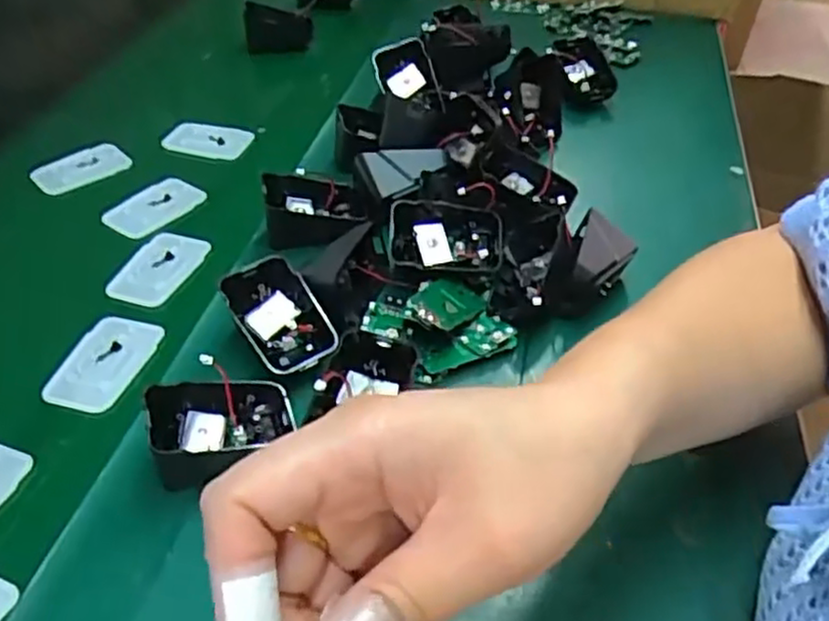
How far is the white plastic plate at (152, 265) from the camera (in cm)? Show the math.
Edges: (105, 292), (211, 246)
Real size ≈ 7.7 cm
Apparent size = √((211 − 105)² + (292 − 246)²) = 116 px
Focal length ≈ 720 px
Distance from the camera = focal length × real size ÷ apparent size = 720 × 7.7 ÷ 116 = 47.8 cm
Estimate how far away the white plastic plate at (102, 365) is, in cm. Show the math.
Edges: (139, 321), (70, 409)
Real size ≈ 6.5 cm
Apparent size = √((139 − 70)² + (409 − 321)²) = 112 px
Distance from the camera = focal length × real size ÷ apparent size = 720 × 6.5 ÷ 112 = 41.8 cm
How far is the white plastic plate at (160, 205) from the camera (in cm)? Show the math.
Edges: (112, 229), (193, 186)
Real size ≈ 6.7 cm
Apparent size = √((193 − 112)² + (229 − 186)²) = 92 px
Distance from the camera = focal length × real size ÷ apparent size = 720 × 6.7 ÷ 92 = 52.4 cm
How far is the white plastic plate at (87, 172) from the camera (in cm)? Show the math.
Edges: (37, 186), (124, 153)
Real size ≈ 7.3 cm
Apparent size = √((124 − 37)² + (186 − 153)²) = 93 px
Distance from the camera = focal length × real size ÷ apparent size = 720 × 7.3 ÷ 93 = 56.5 cm
